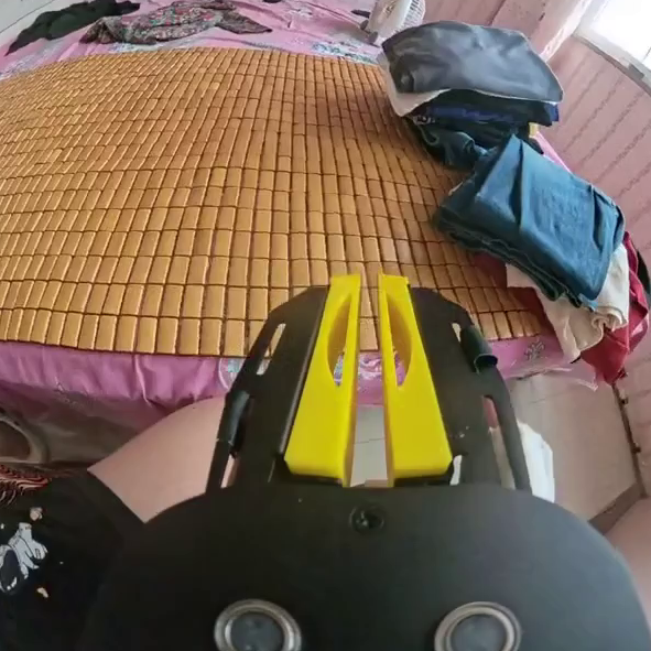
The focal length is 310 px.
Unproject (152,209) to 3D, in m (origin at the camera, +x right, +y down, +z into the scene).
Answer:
(-0.264, -0.161, 0.403)

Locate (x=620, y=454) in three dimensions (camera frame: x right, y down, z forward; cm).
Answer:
(133.9, 68.9, 95.9)

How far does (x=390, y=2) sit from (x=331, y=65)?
473 mm

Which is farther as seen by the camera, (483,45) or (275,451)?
(483,45)

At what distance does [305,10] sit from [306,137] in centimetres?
120.8

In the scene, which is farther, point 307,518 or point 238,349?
point 238,349

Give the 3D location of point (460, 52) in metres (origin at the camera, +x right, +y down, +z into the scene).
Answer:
(0.234, -0.492, 0.375)

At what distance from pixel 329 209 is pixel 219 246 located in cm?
17.6

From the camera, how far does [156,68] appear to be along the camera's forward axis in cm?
58.4

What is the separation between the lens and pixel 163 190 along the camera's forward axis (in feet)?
1.374

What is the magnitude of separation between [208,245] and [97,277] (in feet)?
0.527

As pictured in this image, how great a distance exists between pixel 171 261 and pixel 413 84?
47.1 centimetres

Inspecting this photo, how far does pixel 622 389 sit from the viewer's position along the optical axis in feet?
3.424

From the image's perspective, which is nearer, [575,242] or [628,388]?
[575,242]

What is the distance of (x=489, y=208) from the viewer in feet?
1.180

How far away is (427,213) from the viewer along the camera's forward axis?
0.487m

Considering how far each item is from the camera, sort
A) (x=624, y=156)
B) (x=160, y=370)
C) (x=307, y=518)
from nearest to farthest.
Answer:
1. (x=307, y=518)
2. (x=160, y=370)
3. (x=624, y=156)

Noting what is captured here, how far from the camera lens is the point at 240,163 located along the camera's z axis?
46.6cm

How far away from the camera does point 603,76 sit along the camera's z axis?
0.773 m

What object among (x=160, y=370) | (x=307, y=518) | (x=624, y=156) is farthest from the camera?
(x=624, y=156)

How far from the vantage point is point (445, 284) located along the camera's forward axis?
42.8cm

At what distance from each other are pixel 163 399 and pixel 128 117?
0.577 m

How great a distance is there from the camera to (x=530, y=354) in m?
0.445
